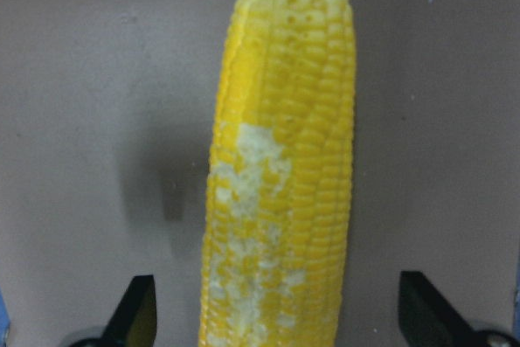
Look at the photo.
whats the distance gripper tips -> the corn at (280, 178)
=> 60 millimeters
